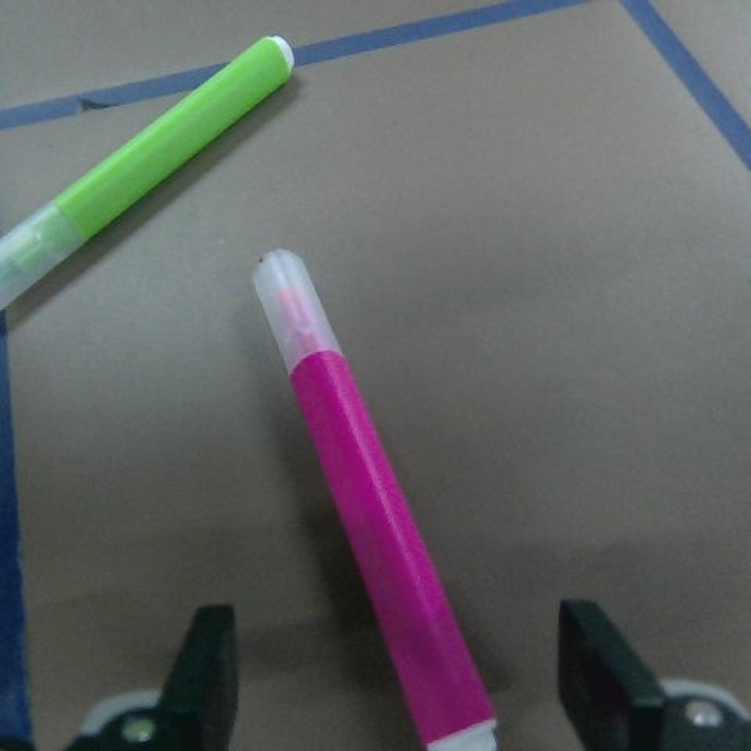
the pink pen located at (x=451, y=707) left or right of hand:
Right
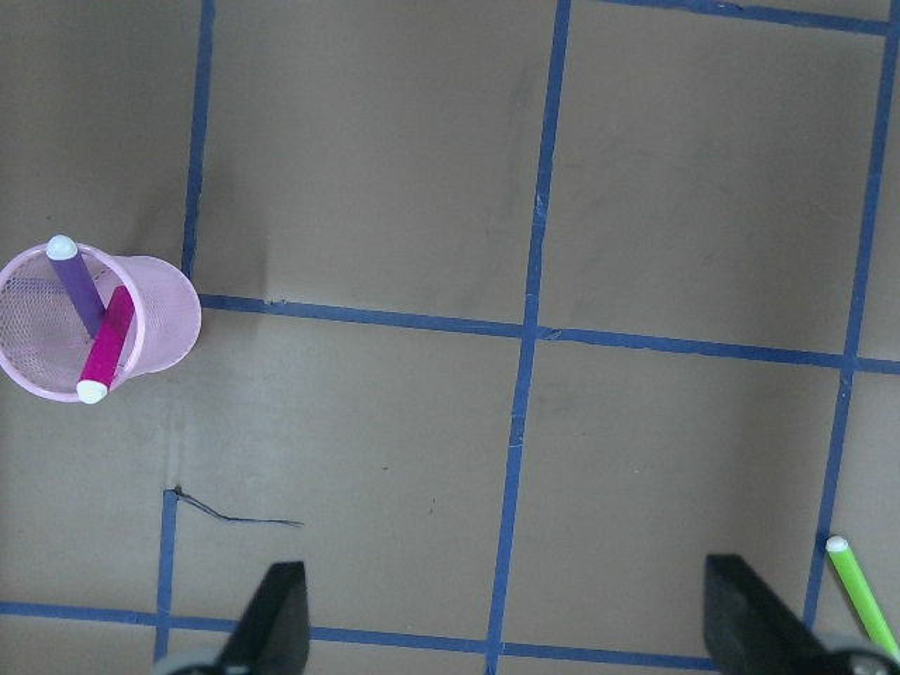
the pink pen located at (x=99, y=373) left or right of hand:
Left
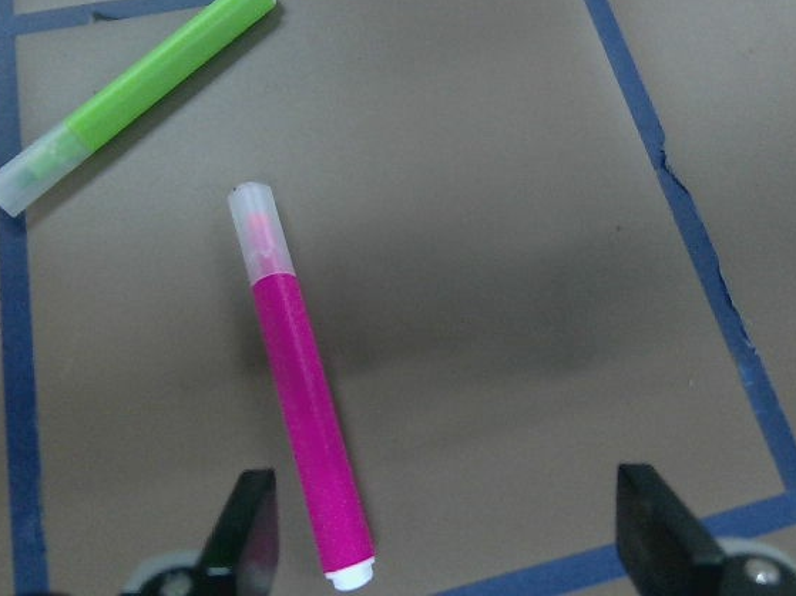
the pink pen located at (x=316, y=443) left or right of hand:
Left
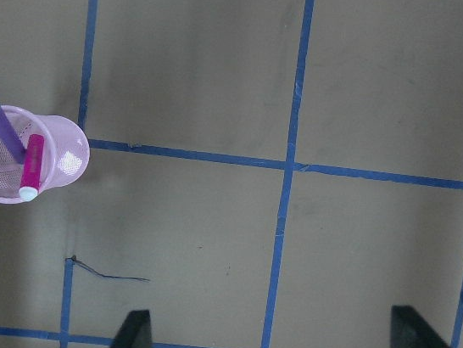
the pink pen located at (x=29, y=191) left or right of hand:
Left
